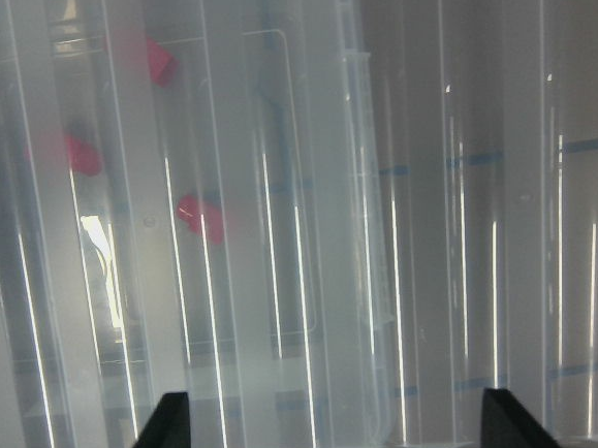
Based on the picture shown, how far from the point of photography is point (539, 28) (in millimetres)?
464

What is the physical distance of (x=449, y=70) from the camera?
471 millimetres

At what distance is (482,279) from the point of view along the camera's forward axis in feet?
1.64

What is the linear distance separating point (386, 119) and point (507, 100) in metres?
0.12

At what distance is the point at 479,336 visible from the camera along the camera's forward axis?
509 mm

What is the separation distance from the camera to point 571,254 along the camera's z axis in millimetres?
496

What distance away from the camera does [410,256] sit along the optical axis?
0.50m

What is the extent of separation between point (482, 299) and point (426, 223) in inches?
4.06

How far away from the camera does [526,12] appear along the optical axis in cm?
46.3

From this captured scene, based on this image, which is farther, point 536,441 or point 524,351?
point 524,351

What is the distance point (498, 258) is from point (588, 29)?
0.24 m

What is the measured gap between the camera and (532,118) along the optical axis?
0.48 meters

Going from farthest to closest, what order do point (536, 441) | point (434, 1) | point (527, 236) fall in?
point (527, 236), point (434, 1), point (536, 441)

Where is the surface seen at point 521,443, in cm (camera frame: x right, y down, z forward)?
(5.5, 5.5, 11.8)

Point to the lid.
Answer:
[275, 238]

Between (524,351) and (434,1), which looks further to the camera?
(524,351)

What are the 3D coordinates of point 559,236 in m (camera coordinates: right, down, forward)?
(0.270, 0.013, 0.493)

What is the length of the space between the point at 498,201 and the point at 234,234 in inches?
11.94
